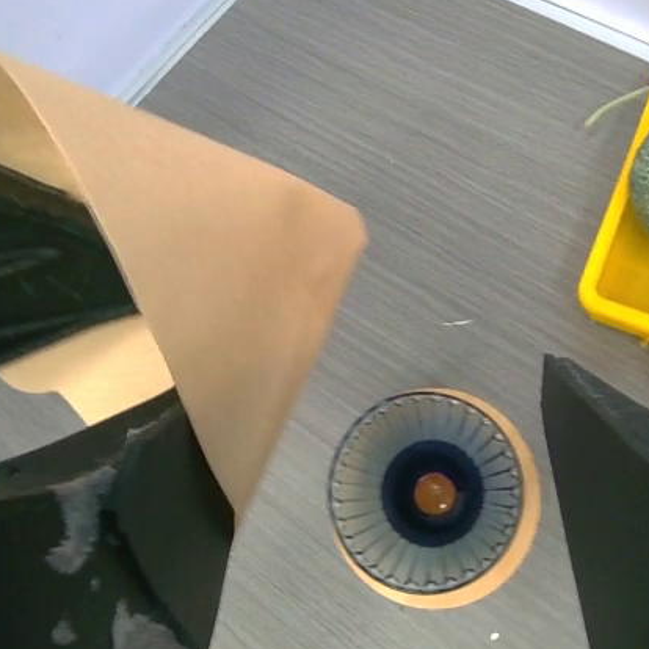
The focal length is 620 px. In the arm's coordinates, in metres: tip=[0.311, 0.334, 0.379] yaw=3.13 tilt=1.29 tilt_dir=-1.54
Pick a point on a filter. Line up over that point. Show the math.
Filter: at (174, 232)
Going straight down, the gripper lands at: (458, 482)
Gap right in the image ≈ -0.034 m
Gap up in the image ≈ 0.011 m
Image right, in the arm's axes = (cos(yaw), sin(yaw)) = (cos(3.13), sin(3.13)) = (-1.000, 0.012)
Image up, in the arm's axes = (-sin(yaw), cos(yaw)) = (-0.012, -1.000)
Move = gap right × image right + gap up × image up = -0.034 × (-1.000, 0.012) + 0.011 × (-0.012, -1.000) = (0.034, -0.011) m
New position = tip + move = (0.311, 0.334) + (0.034, -0.011) = (0.345, 0.323) m
Distance to move = √(0.034² + (-0.011)²) = 0.036 m
Lined up to begin with (within 0.02 m)? 0.036 ≥ 0.02, so no
